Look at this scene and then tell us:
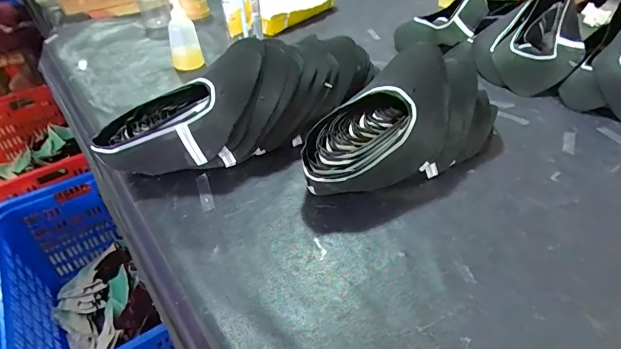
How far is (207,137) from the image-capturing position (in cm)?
53.9

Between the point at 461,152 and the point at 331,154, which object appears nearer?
the point at 331,154

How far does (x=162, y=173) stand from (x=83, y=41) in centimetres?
66.3

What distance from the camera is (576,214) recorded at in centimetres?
49.5

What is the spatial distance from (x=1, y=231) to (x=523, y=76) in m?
1.431

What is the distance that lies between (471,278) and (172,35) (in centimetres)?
75.4

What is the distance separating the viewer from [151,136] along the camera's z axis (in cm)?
52.9

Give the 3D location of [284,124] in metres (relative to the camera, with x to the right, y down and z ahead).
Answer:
(-0.039, -0.075, 0.592)

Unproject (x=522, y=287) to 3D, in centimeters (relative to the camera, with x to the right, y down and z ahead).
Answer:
(22.5, 11.9, 41.7)

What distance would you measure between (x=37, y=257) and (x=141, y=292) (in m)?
0.410

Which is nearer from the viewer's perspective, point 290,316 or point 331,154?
point 290,316

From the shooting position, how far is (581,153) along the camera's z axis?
1.957ft

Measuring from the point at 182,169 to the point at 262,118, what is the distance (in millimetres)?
133

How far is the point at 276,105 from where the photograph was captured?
57.1 centimetres

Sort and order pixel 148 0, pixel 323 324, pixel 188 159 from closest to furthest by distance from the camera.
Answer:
pixel 323 324
pixel 188 159
pixel 148 0

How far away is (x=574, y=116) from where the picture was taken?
69.0cm

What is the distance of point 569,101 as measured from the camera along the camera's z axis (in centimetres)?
71.1

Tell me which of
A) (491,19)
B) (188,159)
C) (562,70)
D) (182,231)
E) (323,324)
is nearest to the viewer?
(323,324)

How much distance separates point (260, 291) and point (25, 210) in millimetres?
1097

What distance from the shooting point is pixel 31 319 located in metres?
1.064

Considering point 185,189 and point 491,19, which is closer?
point 185,189

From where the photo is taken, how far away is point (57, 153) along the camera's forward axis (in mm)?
1544

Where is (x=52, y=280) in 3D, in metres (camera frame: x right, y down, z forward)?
(-0.865, 0.355, 1.323)
